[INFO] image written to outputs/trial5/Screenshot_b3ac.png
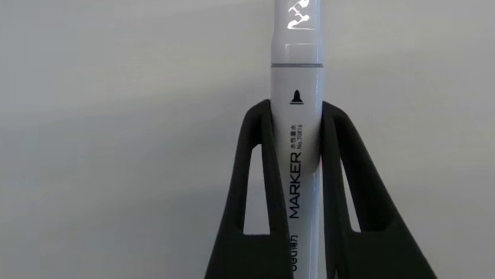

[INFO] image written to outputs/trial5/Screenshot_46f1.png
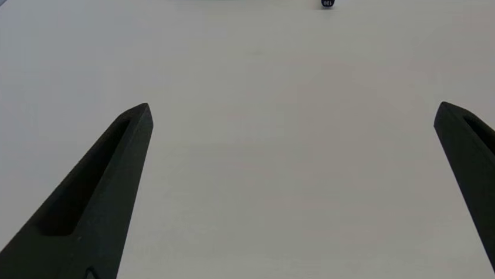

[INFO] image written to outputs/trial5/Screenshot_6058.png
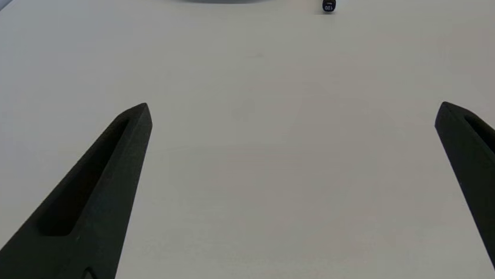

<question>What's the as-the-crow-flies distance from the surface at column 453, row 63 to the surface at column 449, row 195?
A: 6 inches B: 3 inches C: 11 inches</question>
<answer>A: 6 inches</answer>
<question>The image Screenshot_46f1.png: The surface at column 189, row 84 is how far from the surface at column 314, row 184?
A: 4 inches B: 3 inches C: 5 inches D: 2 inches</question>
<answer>C: 5 inches</answer>
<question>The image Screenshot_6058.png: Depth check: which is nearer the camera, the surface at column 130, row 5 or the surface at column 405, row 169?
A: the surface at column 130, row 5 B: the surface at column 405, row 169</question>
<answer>B: the surface at column 405, row 169</answer>
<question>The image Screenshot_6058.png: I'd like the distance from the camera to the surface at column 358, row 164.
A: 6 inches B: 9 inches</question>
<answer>B: 9 inches</answer>
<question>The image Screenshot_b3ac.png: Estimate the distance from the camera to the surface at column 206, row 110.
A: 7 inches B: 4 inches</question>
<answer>A: 7 inches</answer>
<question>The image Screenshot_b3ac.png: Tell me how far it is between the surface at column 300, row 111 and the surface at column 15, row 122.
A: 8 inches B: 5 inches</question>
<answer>B: 5 inches</answer>
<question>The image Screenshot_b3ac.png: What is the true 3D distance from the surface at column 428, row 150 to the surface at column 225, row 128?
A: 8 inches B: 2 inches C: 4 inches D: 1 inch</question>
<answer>C: 4 inches</answer>
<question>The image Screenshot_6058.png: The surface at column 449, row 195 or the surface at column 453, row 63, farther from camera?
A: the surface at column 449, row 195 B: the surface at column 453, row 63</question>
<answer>B: the surface at column 453, row 63</answer>
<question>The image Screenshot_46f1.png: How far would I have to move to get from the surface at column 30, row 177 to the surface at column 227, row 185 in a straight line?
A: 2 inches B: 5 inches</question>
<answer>B: 5 inches</answer>
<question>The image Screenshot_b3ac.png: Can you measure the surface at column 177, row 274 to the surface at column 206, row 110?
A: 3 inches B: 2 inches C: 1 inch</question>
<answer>A: 3 inches</answer>
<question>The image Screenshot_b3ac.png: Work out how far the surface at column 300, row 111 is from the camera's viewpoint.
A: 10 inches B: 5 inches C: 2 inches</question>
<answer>B: 5 inches</answer>
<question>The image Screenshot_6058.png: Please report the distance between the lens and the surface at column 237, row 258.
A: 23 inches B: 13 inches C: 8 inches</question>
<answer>C: 8 inches</answer>
